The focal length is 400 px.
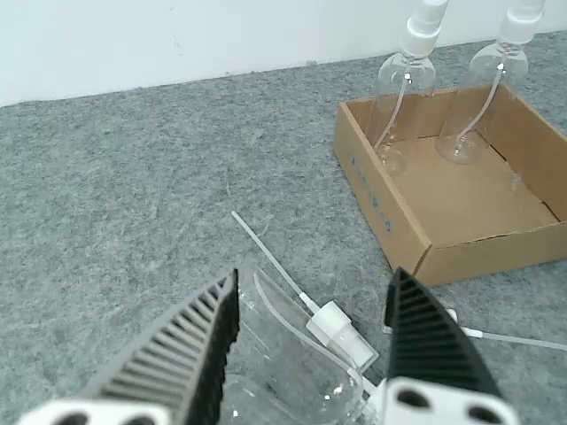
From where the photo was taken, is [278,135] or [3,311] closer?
[3,311]

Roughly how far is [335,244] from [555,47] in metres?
0.457

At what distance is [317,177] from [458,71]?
0.906 ft

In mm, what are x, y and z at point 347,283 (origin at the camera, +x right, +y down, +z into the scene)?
(49, 51, 303)

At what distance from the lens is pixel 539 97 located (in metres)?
0.464

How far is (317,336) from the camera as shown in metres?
0.267

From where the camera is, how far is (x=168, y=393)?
7.9cm

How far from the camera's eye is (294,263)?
1.024ft

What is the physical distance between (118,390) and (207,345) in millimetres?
21

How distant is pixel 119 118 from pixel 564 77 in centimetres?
52.7

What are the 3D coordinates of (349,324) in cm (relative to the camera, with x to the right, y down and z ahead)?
(4.4, 7.1, 26.4)

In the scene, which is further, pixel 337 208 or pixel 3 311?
pixel 337 208

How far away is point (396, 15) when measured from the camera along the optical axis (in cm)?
49.1

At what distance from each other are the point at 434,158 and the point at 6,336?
0.386m

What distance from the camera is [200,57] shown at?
18.15 inches

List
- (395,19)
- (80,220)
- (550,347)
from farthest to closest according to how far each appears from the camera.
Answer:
(395,19), (80,220), (550,347)

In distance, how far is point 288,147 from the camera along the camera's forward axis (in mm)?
392

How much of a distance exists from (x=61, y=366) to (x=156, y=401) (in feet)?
0.723

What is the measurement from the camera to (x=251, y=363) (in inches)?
10.29

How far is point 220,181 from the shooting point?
1.191 ft

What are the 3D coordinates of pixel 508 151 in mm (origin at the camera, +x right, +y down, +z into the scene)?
(222, -64, 395)

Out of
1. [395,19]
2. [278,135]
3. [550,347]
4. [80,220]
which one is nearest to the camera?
[550,347]

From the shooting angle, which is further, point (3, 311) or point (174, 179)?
point (174, 179)
